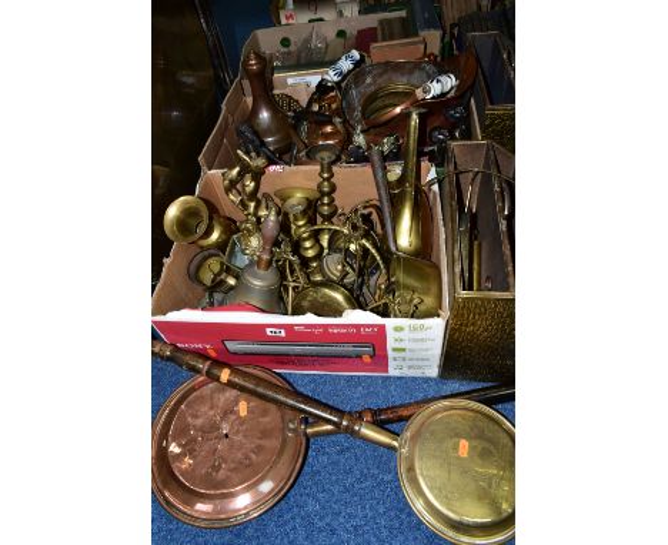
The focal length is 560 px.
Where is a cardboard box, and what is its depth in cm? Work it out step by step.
Position in the image: (300, 331)
Edge pixels: (157, 288), (446, 317)
Size in pixels = sqrt((446 - 157)^2 + (317 - 288)^2) = 290 px
True size: about 51.8 cm
Distance from the camera = focal length * true size / size in pixels = 560 * 51.8 / 290 = 100.0 cm
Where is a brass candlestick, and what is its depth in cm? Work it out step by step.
Position in the image: (326, 186)
Edge pixels: (324, 144), (326, 247)
Size in pixels = sqrt((326 - 324)^2 + (247 - 144)^2) = 103 px
True size: about 20.4 cm
Distance from the camera = focal length * true size / size in pixels = 560 * 20.4 / 103 = 110.9 cm
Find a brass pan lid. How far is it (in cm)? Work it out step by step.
Position in the image: (223, 452)
Edge pixels: (152, 485), (299, 417)
Size in pixels = sqrt((299 - 152)^2 + (485 - 417)^2) = 162 px
True size: about 27.3 cm
Distance from the camera = focal length * true size / size in pixels = 560 * 27.3 / 162 = 94.4 cm
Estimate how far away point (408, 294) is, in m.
0.951
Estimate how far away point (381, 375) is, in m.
1.125
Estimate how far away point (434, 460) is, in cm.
85.0
